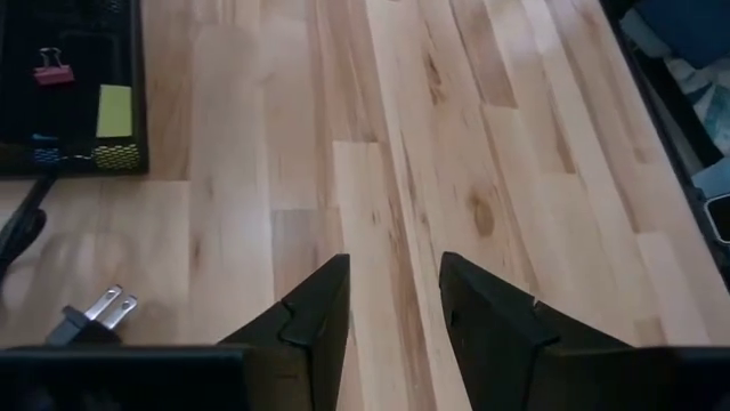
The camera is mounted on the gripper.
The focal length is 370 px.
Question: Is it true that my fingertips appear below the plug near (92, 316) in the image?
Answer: No.

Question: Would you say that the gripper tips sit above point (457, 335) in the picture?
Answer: Yes.

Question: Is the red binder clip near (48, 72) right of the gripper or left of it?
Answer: Left.

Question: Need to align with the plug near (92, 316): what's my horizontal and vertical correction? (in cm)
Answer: Left 13.0 centimeters, down 4.4 centimeters.

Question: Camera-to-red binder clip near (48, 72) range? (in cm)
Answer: 20.0 centimeters.

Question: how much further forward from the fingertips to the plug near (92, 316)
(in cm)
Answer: 3.7 centimeters.

